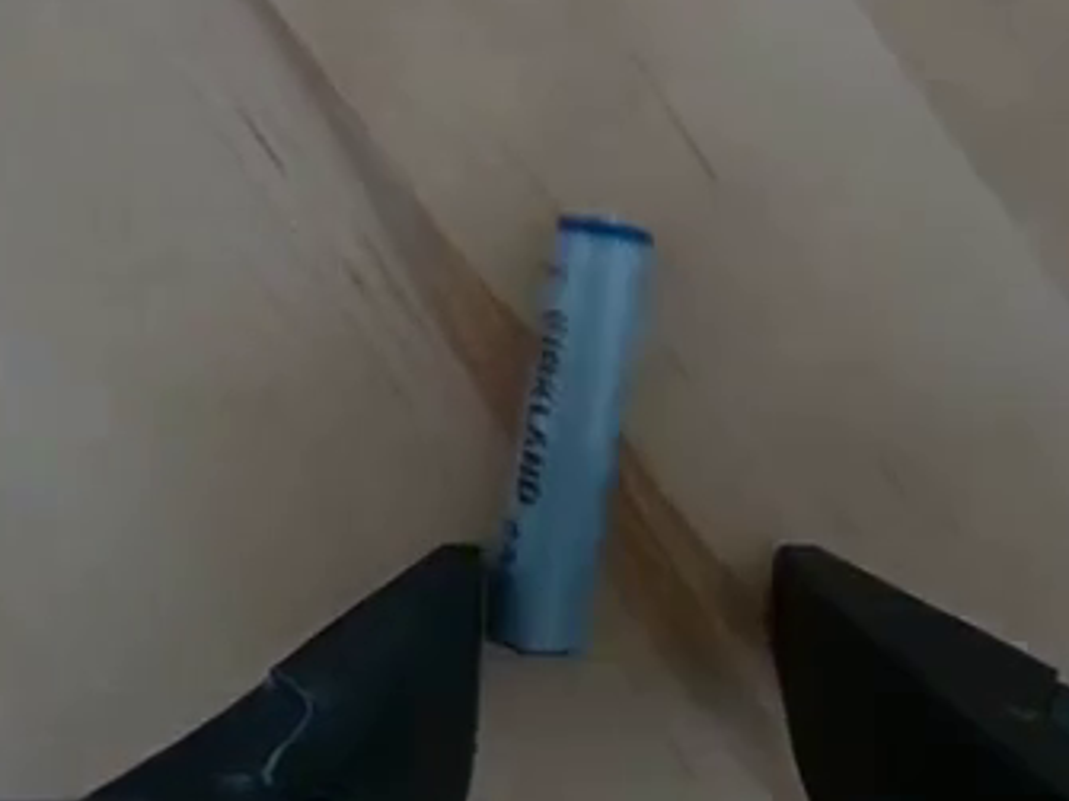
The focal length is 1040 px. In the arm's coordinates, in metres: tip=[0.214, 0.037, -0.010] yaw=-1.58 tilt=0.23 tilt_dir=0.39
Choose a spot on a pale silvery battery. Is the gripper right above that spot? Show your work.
Pale silvery battery: pixel (566, 432)
Where the gripper would land: (627, 580)
Gap right in the picture ≈ -0.006 m
Gap up in the picture ≈ 0.017 m
Picture right, in the arm's axes = (cos(yaw), sin(yaw)) = (cos(-1.58), sin(-1.58)) = (-0.009, -1.000)
Picture up, in the arm's axes = (-sin(yaw), cos(yaw)) = (1.000, -0.009)
Move = gap right × picture right + gap up × picture up = -0.006 × (-0.009, -1.000) + 0.017 × (1.000, -0.009) = (0.017, 0.006) m
Goal = tip + move = (0.214, 0.037) + (0.017, 0.006) = (0.231, 0.043) m
Length of the move = √(0.017² + 0.006²) = 0.018 m
Lined up (within 0.02 m)? 0.018 < 0.02, so yes
